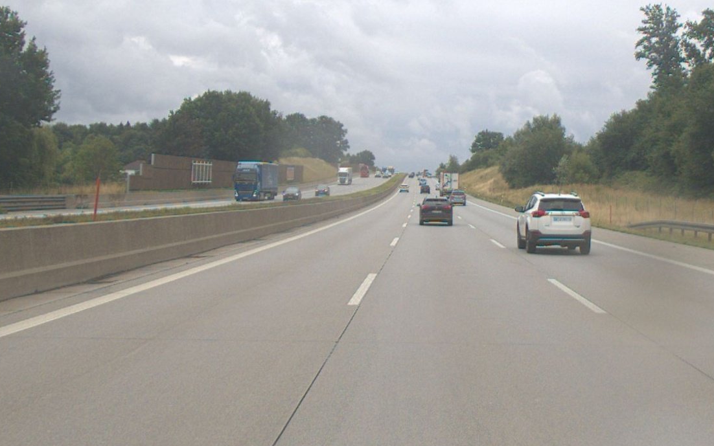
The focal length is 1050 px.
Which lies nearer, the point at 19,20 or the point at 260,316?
the point at 260,316

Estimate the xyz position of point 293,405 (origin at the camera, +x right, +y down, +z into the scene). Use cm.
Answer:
(-46, 128, 778)

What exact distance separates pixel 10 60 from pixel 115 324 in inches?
2537

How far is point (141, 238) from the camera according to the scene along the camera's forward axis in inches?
894

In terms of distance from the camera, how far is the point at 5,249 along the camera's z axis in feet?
50.8

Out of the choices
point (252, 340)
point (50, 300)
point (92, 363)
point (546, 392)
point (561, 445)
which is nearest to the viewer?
point (561, 445)

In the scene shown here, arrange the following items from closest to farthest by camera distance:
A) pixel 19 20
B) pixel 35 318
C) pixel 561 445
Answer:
pixel 561 445 < pixel 35 318 < pixel 19 20

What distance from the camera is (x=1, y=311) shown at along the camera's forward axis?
46.0 ft

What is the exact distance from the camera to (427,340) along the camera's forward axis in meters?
11.4

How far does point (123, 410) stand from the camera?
7.62 meters

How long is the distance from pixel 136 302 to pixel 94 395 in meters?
7.09

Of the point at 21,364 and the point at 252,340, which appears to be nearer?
the point at 21,364

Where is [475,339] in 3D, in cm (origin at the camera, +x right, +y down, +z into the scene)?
(129, 121, 1135)

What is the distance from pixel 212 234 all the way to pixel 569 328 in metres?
18.6

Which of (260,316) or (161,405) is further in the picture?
(260,316)

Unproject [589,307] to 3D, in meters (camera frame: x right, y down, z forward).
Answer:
(3.30, 1.15, 14.62)

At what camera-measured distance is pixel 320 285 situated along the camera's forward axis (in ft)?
59.1

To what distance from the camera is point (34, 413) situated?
7.56 m

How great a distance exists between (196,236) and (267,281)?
30.8ft

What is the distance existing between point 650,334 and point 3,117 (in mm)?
67230

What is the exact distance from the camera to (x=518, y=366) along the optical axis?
9.51m

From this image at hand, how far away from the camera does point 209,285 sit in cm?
1794

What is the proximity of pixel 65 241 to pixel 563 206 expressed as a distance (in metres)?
13.9
